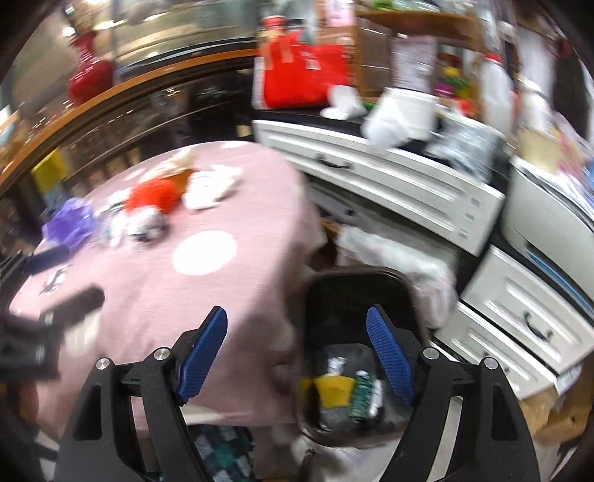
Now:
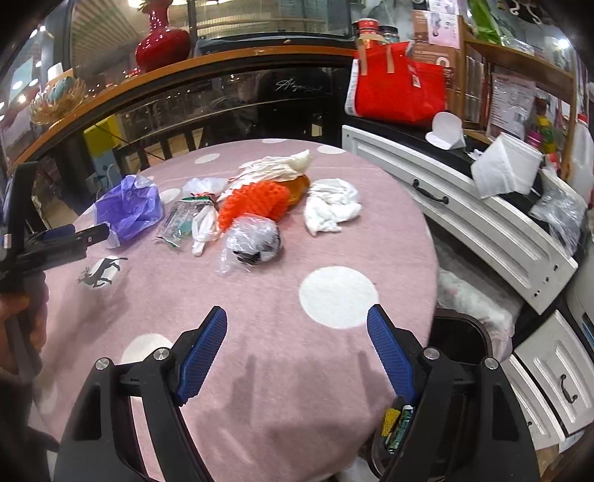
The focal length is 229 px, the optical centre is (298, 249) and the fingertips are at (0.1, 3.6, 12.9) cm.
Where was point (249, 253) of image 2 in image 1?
[138, 233]
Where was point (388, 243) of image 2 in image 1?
[256, 206]
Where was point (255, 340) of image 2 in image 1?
[143, 294]
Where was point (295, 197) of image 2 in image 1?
[183, 187]
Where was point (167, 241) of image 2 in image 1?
[97, 243]
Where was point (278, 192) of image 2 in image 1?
[164, 185]
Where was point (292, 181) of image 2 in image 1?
[178, 174]
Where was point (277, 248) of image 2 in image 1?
[161, 226]
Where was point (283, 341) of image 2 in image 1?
[160, 291]
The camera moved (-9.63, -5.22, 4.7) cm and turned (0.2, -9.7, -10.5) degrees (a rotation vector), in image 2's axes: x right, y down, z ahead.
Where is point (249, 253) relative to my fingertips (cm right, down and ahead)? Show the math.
Same point in image 1: (138, 233)
Lens distortion: too large to triangulate
Depth ~ 20.5 cm
Right of the camera = (x - centre x) * depth / focal length = (249 - 298) * 20.5 / 229 = -4.4 cm
Down from the camera = (y - centre y) * depth / focal length = (253 - 249) * 20.5 / 229 = 0.4 cm
From the fingertips = (right, down, depth) - fingertips = (-4.4, 0.4, 20.5) - (0.1, 3.6, 12.9) = (-4.5, -3.2, 7.6) cm
If I closed now, would that point be between the fingertips? no
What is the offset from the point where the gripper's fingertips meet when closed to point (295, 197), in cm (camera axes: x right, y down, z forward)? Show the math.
Same point in image 1: (183, 187)
Lens distortion: too large to triangulate
Depth ~ 29.8 cm
Right of the camera = (x - centre x) * depth / focal length = (295 - 298) * 29.8 / 229 = -0.4 cm
Down from the camera = (y - centre y) * depth / focal length = (197 - 249) * 29.8 / 229 = -6.8 cm
From the fingertips = (right, down, depth) - fingertips = (-0.4, -6.8, 29.8) - (0.1, 3.6, 12.9) = (-0.5, -10.4, 16.9) cm
If I closed now, would that point be between the fingertips? no
